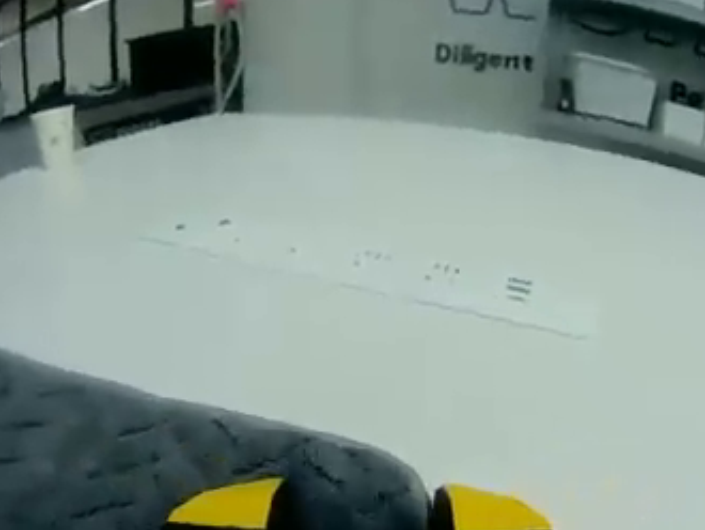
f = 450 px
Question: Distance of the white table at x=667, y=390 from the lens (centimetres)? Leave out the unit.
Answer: 15.7

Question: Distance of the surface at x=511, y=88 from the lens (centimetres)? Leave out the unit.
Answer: 218.6

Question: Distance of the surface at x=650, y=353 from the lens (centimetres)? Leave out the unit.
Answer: 18.1

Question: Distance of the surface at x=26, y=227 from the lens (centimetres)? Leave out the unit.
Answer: 32.7

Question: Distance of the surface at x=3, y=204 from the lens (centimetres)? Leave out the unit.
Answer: 40.0

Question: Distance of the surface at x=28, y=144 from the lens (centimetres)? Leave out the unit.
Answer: 190.0

